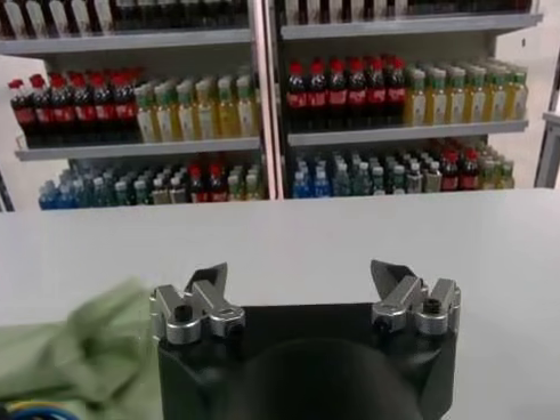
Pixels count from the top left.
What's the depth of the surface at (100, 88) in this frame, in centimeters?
about 132.7 cm
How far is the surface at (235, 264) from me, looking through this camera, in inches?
about 16.8 in
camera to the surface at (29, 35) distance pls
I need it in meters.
about 1.287 m
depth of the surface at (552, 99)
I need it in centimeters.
about 112.9 cm
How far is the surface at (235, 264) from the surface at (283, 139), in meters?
about 0.898 m
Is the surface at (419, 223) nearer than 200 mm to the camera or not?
no
